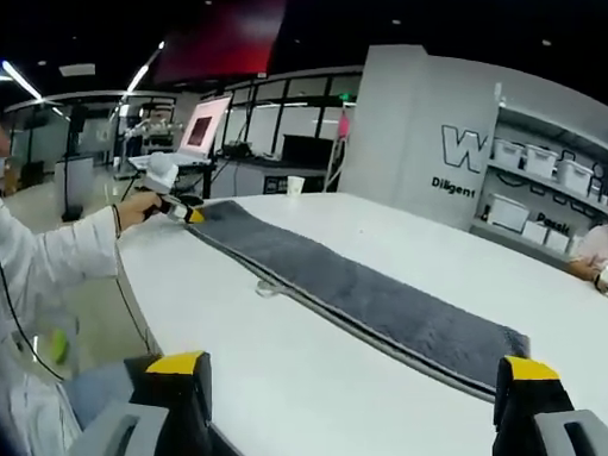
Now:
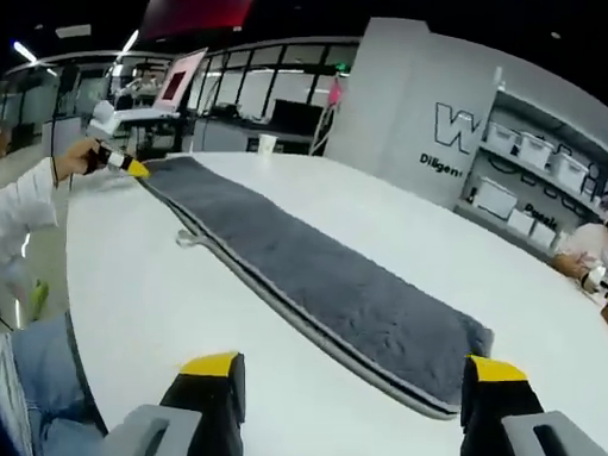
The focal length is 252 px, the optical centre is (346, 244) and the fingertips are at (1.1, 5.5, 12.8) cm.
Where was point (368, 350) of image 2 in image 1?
[446, 363]
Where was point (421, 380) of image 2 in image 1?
[488, 379]
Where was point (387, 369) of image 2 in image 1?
[463, 375]
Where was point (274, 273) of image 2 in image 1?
[357, 313]
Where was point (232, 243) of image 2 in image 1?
[312, 290]
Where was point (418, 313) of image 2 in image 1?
[472, 330]
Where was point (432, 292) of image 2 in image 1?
[476, 312]
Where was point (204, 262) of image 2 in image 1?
[289, 310]
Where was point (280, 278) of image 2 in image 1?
[364, 317]
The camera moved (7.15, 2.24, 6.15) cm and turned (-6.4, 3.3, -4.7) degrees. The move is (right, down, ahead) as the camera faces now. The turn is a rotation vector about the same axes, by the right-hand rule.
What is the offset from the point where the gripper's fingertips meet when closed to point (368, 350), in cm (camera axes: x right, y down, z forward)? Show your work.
Same point in image 1: (446, 363)
Lens distortion: too large to triangulate
Depth ≈ 21.7 cm
Right of the camera ≈ 2.0 cm
Down from the camera ≈ 9.8 cm
From the fingertips = (right, down, depth) - fingertips = (2.0, 9.8, 21.7) - (1.1, 5.5, 12.8) = (0.9, 4.3, 8.9) cm
If I closed now, would that point be between the fingertips? no
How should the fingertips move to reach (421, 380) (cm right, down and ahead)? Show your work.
Same point in image 1: (488, 379)
Lens distortion: too large to triangulate
Depth ≈ 19.7 cm
Right of the camera ≈ 6.8 cm
Down from the camera ≈ 12.3 cm
From the fingertips = (right, down, depth) - fingertips = (6.8, 12.3, 19.7) - (1.1, 5.5, 12.8) = (5.7, 6.8, 6.9) cm
If I closed now, would that point be between the fingertips? no
